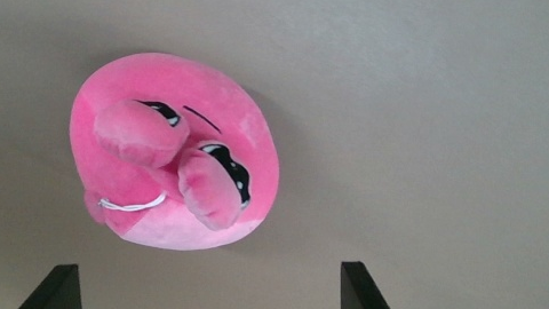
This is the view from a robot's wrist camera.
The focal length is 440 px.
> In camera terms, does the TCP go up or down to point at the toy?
up
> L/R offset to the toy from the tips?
1.1 inches to the left
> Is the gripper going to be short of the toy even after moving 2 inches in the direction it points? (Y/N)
Y
